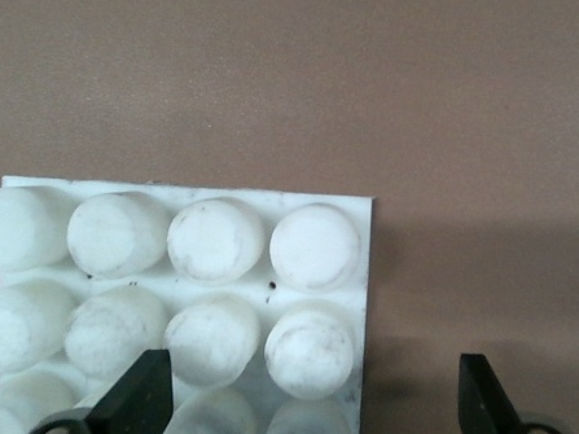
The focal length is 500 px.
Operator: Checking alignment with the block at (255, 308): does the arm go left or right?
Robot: Left.
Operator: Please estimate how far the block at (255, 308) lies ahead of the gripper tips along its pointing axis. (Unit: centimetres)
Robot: 1 centimetre.
